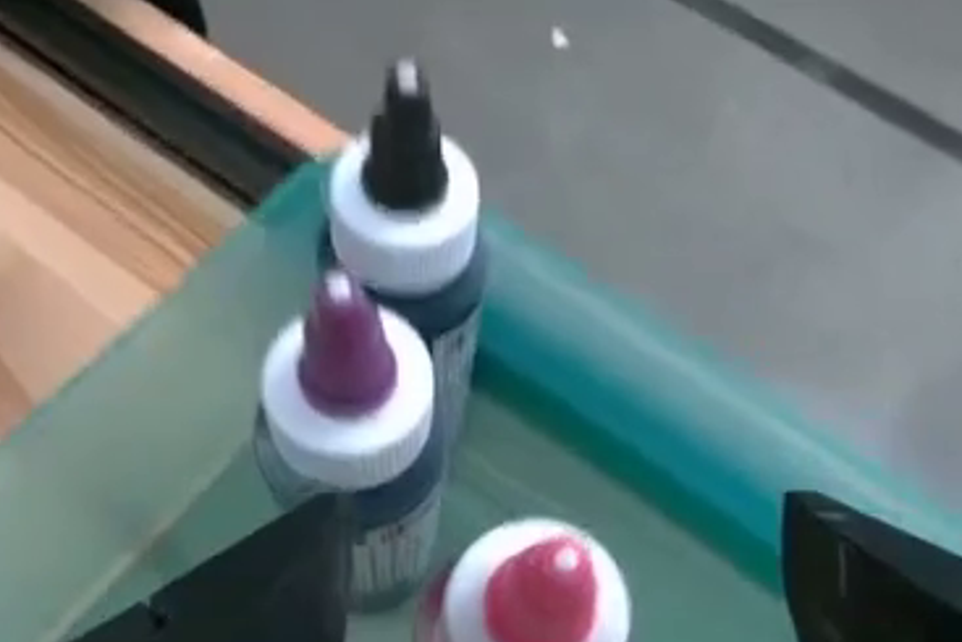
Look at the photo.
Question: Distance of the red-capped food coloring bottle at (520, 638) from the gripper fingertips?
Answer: Approx. 0.018 metres.

